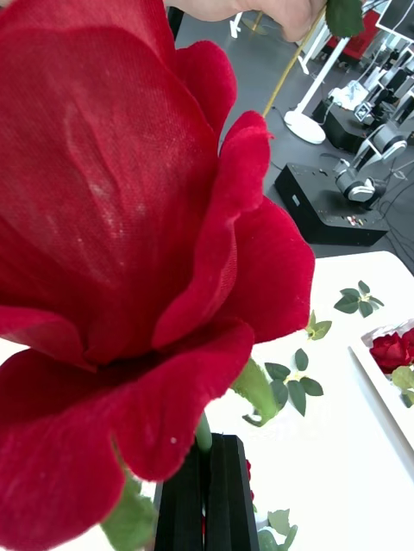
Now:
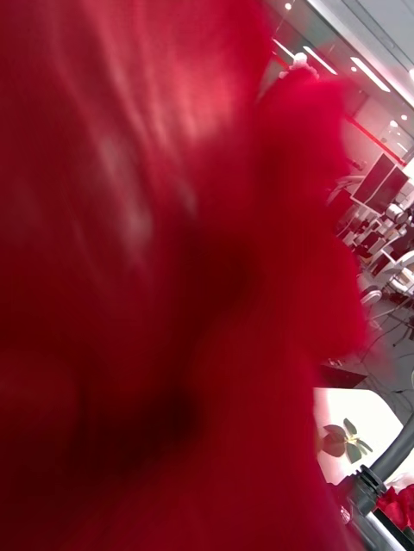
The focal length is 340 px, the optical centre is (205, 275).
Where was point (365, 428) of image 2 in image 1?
[378, 287]
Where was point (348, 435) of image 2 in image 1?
[361, 294]
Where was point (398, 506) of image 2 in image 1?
[400, 345]
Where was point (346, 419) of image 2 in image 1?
[360, 281]
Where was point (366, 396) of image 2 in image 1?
[382, 257]
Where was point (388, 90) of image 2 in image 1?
out of view
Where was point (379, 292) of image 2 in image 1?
[403, 142]
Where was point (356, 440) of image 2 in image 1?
[369, 297]
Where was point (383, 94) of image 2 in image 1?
out of view
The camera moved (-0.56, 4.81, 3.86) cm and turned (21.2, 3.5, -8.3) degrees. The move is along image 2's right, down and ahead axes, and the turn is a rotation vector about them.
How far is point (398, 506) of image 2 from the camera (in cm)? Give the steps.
In image 1: (400, 345)
Lens distortion: too large to triangulate
Depth ≈ 51.7 cm
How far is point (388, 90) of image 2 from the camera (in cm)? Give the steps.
In image 1: out of view, so can't triangulate
Depth ≈ 422.0 cm
